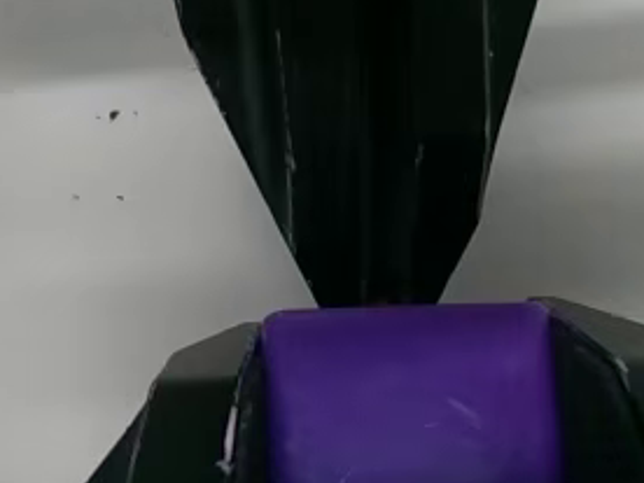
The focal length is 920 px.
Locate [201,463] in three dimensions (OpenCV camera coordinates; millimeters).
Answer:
(-9, 16, 67)

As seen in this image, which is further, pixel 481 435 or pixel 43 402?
pixel 43 402

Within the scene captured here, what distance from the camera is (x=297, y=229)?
9.4 cm

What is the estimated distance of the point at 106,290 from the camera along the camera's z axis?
125mm

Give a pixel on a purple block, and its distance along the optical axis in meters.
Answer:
(416, 458), 0.080 meters

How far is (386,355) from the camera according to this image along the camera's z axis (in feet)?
0.28

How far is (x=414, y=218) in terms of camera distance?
0.09 m

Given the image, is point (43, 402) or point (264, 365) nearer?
point (264, 365)

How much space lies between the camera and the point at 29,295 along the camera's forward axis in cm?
12.5

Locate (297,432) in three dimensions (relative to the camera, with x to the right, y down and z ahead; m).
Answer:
(-0.002, 0.017, 0.081)

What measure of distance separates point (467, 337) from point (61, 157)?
0.249ft

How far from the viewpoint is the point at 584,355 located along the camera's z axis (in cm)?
7.9

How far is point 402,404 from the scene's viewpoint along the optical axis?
0.08m

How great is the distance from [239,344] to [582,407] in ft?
0.10

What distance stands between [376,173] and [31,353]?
0.186 feet

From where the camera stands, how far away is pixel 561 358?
0.08 metres

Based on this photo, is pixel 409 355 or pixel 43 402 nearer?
pixel 409 355
